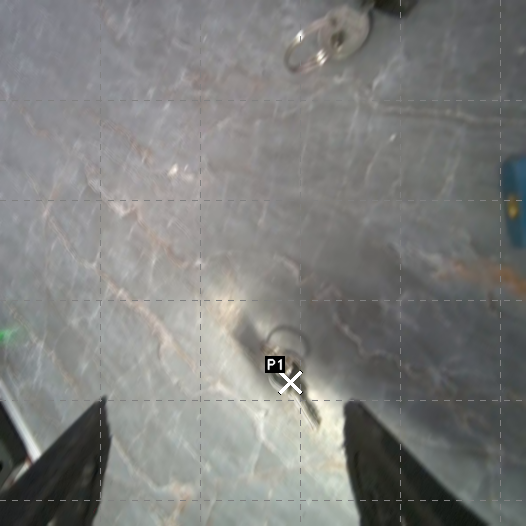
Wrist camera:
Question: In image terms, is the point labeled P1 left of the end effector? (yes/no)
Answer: No

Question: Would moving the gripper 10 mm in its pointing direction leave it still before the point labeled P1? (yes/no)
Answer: Yes

